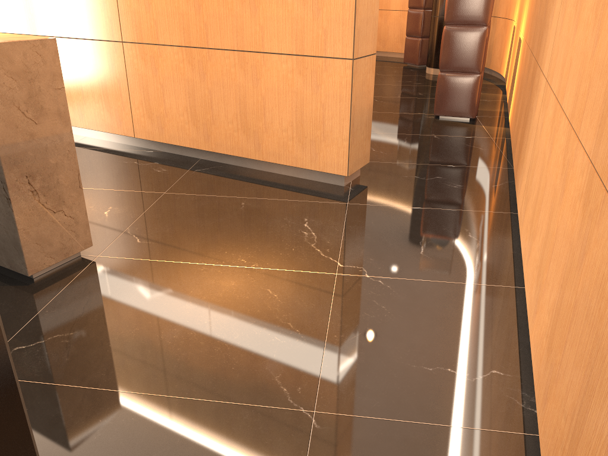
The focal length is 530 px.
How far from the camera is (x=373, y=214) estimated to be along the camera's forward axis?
3514 mm

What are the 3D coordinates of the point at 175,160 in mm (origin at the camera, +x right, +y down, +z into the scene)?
(-1113, -589, 4559)

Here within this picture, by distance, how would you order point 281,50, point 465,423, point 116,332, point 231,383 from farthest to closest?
point 281,50 → point 116,332 → point 231,383 → point 465,423

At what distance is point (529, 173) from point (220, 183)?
2.19 m

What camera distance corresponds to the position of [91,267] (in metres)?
2.82

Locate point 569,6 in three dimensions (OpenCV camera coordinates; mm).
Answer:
(1193, -995, 2370)

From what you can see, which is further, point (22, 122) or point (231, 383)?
point (22, 122)

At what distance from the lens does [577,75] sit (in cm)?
191

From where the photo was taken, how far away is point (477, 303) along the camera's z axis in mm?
2529

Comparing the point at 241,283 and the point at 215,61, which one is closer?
the point at 241,283

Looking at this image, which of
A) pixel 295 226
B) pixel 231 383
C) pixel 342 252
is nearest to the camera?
pixel 231 383

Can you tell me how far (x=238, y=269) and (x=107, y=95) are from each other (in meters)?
2.83

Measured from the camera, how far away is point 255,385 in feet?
6.56

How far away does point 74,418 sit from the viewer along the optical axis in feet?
6.03

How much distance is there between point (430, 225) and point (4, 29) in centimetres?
458

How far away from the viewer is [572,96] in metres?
1.94

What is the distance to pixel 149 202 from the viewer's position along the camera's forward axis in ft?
12.0

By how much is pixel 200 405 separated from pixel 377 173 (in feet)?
9.13

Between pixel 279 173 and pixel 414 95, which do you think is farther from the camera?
pixel 414 95

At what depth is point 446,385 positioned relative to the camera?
2.01m

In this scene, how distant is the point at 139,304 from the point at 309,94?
2.03 metres

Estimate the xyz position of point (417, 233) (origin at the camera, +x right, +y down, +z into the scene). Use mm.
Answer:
(700, 35, 3241)

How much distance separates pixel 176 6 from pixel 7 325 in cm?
278
